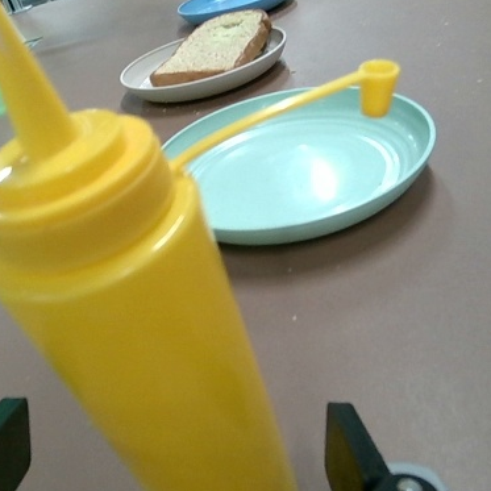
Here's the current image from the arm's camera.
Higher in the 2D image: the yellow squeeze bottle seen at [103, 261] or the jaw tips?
The yellow squeeze bottle seen at [103, 261] is higher in the 2D image.
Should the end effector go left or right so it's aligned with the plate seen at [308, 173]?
That's right.
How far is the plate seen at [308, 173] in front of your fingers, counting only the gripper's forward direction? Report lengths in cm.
Looks like 20.4 centimetres.
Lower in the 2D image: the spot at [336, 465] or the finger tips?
In the 2D image, the spot at [336, 465] appears lower than the finger tips.
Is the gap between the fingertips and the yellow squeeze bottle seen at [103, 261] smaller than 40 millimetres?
Nope.
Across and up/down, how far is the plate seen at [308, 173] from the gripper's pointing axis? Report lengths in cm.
It's 7.7 centimetres right and 7.5 centimetres up in the gripper's frame.
